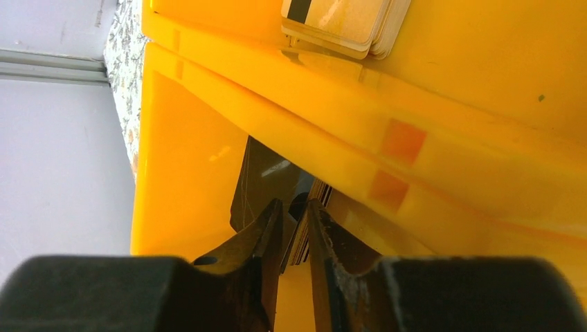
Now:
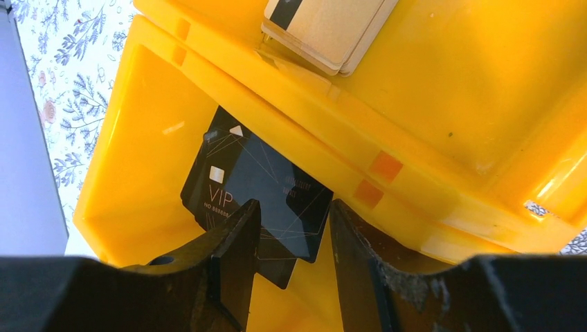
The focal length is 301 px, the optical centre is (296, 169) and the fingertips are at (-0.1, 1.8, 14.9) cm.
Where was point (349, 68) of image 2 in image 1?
[383, 46]
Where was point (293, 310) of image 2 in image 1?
out of view
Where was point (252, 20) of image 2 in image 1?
[274, 26]
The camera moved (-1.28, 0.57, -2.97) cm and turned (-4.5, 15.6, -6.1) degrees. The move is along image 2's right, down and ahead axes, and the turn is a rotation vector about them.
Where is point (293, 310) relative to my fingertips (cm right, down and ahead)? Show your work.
Same point in image 1: out of view, so can't triangulate
Depth by eye: about 17.1 cm
Right of the camera = (x - centre x) * depth / focal length = (293 - 296) * 17.1 / 301 = -0.2 cm
Down from the camera = (y - centre y) * depth / focal length = (310 - 169) * 17.1 / 301 = 8.0 cm
Offset = (right, down, depth) - fingertips = (-0.2, 8.0, 17.1) - (-0.1, 1.8, 14.9) = (-0.1, 6.2, 2.2) cm
Is that point where the fingertips would close? no
